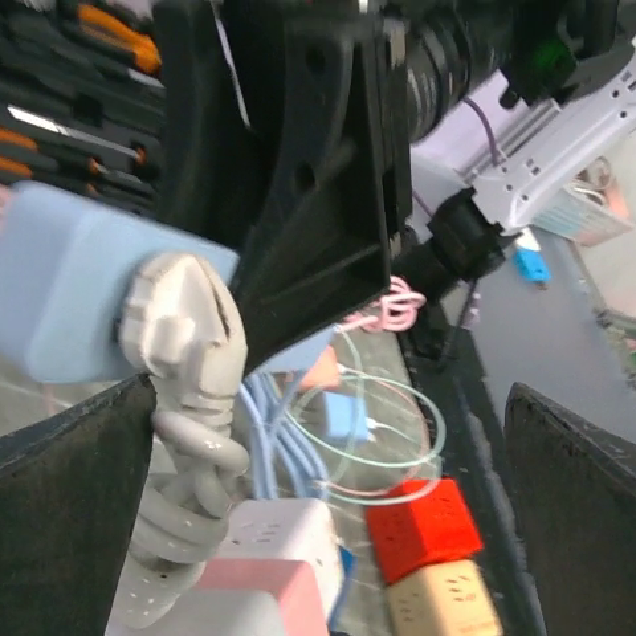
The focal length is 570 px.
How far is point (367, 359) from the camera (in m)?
0.584
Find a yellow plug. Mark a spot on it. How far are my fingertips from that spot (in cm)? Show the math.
Where the fingertips would meet: pixel (332, 388), depth ≈ 14.9 cm
Yellow plug: pixel (441, 606), depth ≈ 40.2 cm
Ahead = object depth - fingertip depth = 40.2 - 14.9 = 25.3 cm
Right of the fingertips ≈ 6.6 cm
Down from the fingertips ≈ 18.4 cm
Distance = √(ahead² + right² + down²) = √(25.3² + 6.6² + 18.4²) = 32.0 cm
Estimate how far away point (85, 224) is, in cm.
13.1
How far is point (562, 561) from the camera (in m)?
0.105
